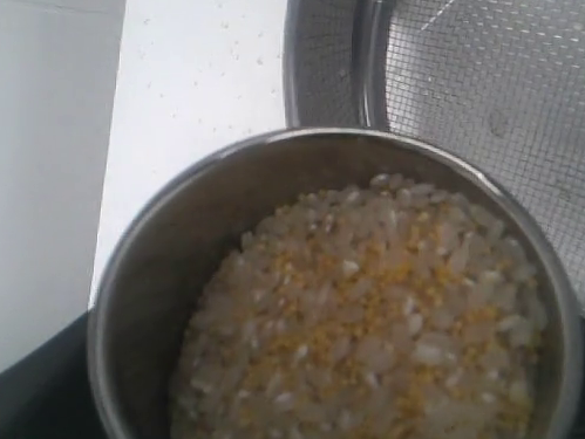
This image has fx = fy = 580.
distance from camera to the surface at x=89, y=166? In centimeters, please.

86.0 cm

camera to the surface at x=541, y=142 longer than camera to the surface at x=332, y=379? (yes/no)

Yes

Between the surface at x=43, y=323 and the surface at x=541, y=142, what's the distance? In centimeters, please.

87.5 cm

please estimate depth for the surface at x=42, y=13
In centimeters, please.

73.1 cm

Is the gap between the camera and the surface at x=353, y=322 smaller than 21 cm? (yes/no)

Yes

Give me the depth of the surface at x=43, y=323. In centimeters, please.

91.3 cm

